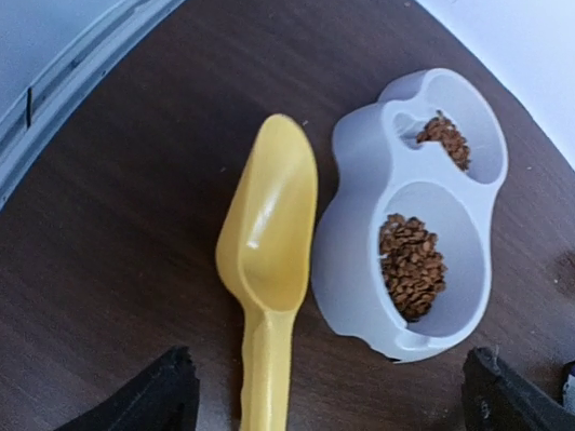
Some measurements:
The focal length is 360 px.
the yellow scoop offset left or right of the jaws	4 cm left
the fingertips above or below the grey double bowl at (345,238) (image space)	below
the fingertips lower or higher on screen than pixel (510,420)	higher
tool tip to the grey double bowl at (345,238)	16 cm
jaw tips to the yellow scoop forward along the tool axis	12 cm
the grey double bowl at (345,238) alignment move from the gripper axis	1 cm right, 5 cm down
